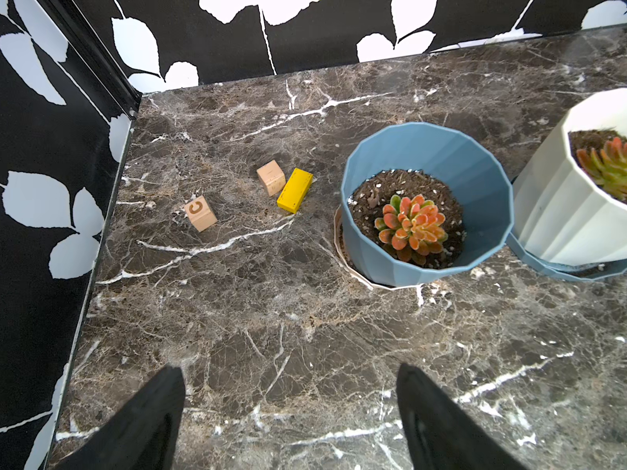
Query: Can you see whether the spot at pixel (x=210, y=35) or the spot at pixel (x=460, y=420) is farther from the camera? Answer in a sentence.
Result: The spot at pixel (x=210, y=35), it's more distant.
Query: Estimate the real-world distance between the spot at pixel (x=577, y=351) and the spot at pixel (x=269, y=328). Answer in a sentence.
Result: That's roughly 0.321 m.
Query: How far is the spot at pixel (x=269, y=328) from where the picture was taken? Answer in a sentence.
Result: I'd estimate 0.311 m.
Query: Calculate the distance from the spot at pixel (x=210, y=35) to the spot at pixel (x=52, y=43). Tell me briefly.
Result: Roughly 0.230 m.
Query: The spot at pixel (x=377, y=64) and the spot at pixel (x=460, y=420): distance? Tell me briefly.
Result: Roughly 0.528 m.
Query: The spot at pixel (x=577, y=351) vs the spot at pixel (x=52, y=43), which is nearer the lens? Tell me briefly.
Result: Looks like the spot at pixel (x=577, y=351).
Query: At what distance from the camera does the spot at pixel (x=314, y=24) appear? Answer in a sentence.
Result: That's 0.440 m.
